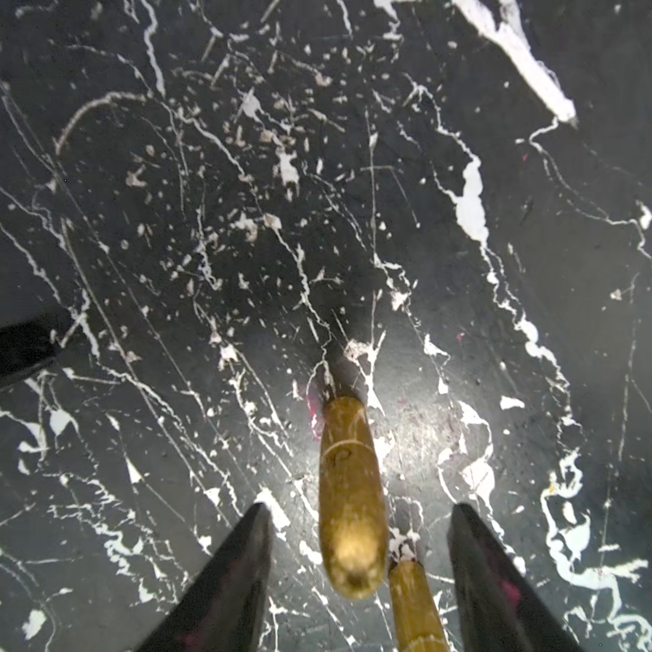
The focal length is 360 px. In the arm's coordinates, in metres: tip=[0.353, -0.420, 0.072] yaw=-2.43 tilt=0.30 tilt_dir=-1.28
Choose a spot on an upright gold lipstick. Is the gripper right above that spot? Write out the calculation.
Upright gold lipstick: at (346, 462)
Going straight down, the gripper lands at: (365, 524)
Offset right in the picture ~ -0.003 m
Offset up in the picture ~ 0.008 m
Picture right, in the arm's axes = (cos(yaw), sin(yaw)) = (cos(-2.43), sin(-2.43)) = (-0.757, -0.653)
Picture up, in the arm's axes = (-sin(yaw), cos(yaw)) = (0.653, -0.757)
Move = offset right * picture right + offset up * picture up = -0.003 * (-0.757, -0.653) + 0.008 * (0.653, -0.757) = (0.007, -0.004) m
Target = tip + move = (0.353, -0.420) + (0.007, -0.004) = (0.360, -0.424) m
Distance to move = sqrt(0.007**2 + (-0.004)**2) = 0.008 m
Lined up (within 0.02 m)? 0.008 < 0.02, so yes
